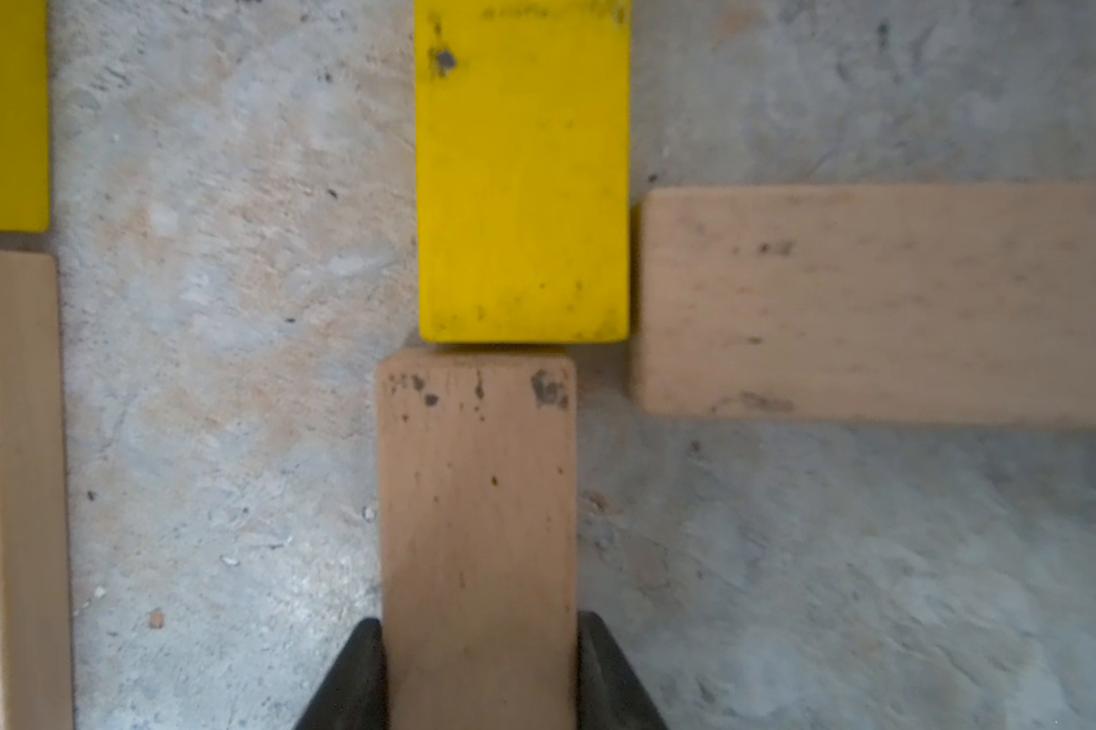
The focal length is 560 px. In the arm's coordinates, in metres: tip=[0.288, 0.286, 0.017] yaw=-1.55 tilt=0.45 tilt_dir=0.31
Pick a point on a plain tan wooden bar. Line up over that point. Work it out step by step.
Plain tan wooden bar: at (477, 525)
Spot straight below the gripper: (475, 640)
Gap right in the image ≈ 0.001 m
Gap up in the image ≈ 0.024 m
Image right, in the arm's axes = (cos(yaw), sin(yaw)) = (cos(-1.55), sin(-1.55)) = (0.021, -1.000)
Image up, in the arm's axes = (-sin(yaw), cos(yaw)) = (1.000, 0.021)
Move = gap right × image right + gap up × image up = 0.001 × (0.021, -1.000) + 0.024 × (1.000, 0.021) = (0.024, 0.000) m
New position = tip + move = (0.288, 0.286) + (0.024, 0.000) = (0.312, 0.286) m
Distance to move = √(0.024² + 0.000²) = 0.024 m
Lined up to begin with (within 0.02 m)? 0.024 ≥ 0.02, so no
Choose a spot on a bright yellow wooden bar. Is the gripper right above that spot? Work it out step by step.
Bright yellow wooden bar: at (524, 64)
Spot straight below the gripper: (475, 640)
Gap right in the image ≈ 0.008 m
Gap up in the image ≈ 0.084 m
Image right, in the arm's axes = (cos(yaw), sin(yaw)) = (cos(-1.55), sin(-1.55)) = (0.021, -1.000)
Image up, in the arm's axes = (-sin(yaw), cos(yaw)) = (1.000, 0.021)
Move = gap right × image right + gap up × image up = 0.008 × (0.021, -1.000) + 0.084 × (1.000, 0.021) = (0.084, -0.006) m
New position = tip + move = (0.288, 0.286) + (0.084, -0.006) = (0.372, 0.280) m
Distance to move = √(0.084² + (-0.006)²) = 0.084 m
Lined up (within 0.02 m)? 0.084 ≥ 0.02, so no
